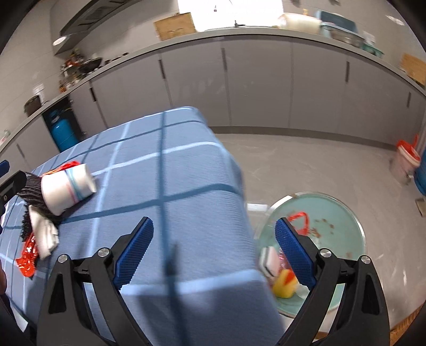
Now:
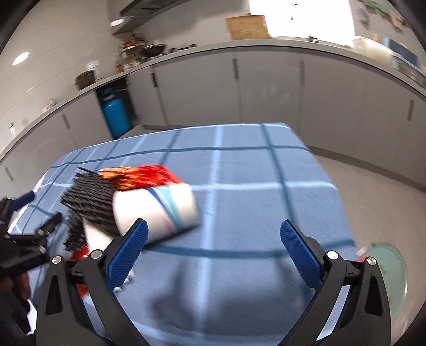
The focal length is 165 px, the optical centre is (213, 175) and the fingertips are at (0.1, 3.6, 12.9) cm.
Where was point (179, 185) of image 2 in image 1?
[76, 166]
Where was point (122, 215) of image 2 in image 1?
[45, 192]
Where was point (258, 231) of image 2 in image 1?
[132, 191]
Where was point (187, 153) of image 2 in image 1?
[100, 149]
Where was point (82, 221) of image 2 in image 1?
[28, 209]
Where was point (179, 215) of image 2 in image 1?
[77, 188]
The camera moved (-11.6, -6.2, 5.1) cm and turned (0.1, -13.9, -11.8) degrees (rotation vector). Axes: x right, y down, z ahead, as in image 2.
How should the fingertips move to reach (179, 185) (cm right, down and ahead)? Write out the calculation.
In image 1: (76, 166)
Lens distortion: too large to triangulate
Estimated depth: about 18.7 cm
Right of the camera = (x - centre x) * depth / focal length = (179 - 213) * 18.7 / 165 = -3.9 cm
Down from the camera = (y - centre y) * depth / focal length = (185 - 175) * 18.7 / 165 = 1.1 cm
From the fingertips = (right, down, depth) - fingertips = (-3.9, 1.1, 18.7) - (0.1, 3.6, 12.9) = (-4.0, -2.5, 5.8) cm
Would the fingertips close on that exact spot? no
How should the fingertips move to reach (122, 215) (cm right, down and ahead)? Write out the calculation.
In image 1: (45, 192)
Lens distortion: too large to triangulate
Estimated depth: about 15.2 cm
Right of the camera: about -9.6 cm
Down from the camera: about 4.3 cm
From the fingertips = (right, down, depth) - fingertips = (-9.6, 4.3, 15.2) - (0.1, 3.6, 12.9) = (-9.7, 0.7, 2.3) cm
Would the fingertips close on that exact spot? no
